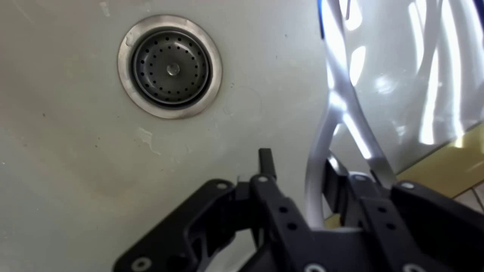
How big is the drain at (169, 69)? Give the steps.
Real span ≈ 10.8 cm
Edge pixels: (169, 15), (169, 118)
Span in the image = 118 − 15 = 103 px
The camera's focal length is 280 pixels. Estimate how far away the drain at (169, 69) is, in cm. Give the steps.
Distance from the camera = focal length × real span / span in the image = 280 × 10.8 / 103 = 29.4 cm
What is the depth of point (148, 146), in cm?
32.1
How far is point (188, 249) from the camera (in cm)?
8.7
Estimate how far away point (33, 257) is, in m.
0.332
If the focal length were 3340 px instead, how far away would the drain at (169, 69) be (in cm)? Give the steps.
Distance from the camera = focal length × real span / span in the image = 3340 × 10.8 / 103 = 350.2 cm
